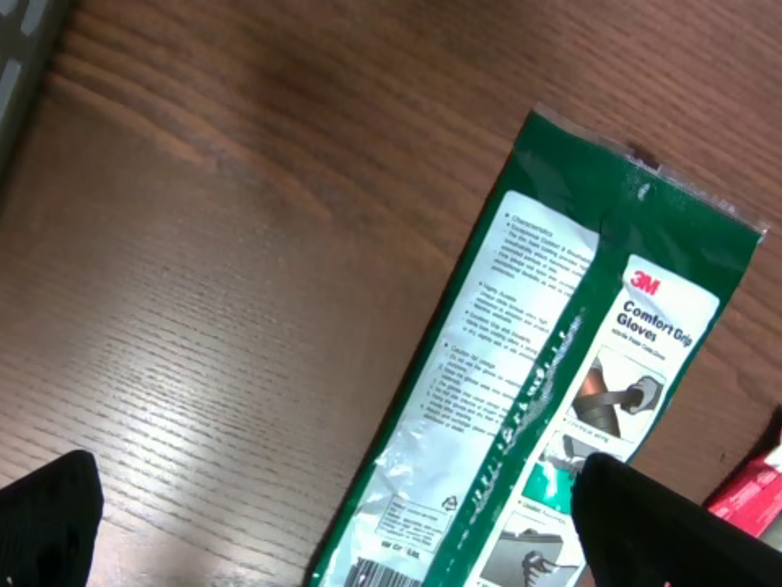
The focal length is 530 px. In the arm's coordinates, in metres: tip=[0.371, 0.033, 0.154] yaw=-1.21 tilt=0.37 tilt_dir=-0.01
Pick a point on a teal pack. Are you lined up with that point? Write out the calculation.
Teal pack: at (606, 258)
Going straight down, the gripper lands at: (284, 328)
Gap right in the image ≈ 0.154 m
Gap up in the image ≈ 0.035 m
Image right, in the arm's axes = (cos(yaw), sin(yaw)) = (cos(-1.21), sin(-1.21)) = (0.353, -0.936)
Image up, in the arm's axes = (-sin(yaw), cos(yaw)) = (0.936, 0.353)
Move = gap right × image right + gap up × image up = 0.154 × (0.353, -0.936) + 0.035 × (0.936, 0.353) = (0.087, -0.132) m
Target = tip + move = (0.371, 0.033) + (0.087, -0.132) = (0.458, -0.099) m
Length of the move = √(0.087² + (-0.132)²) = 0.158 m
Lined up (within 0.02 m)? 0.158 ≥ 0.02, so no
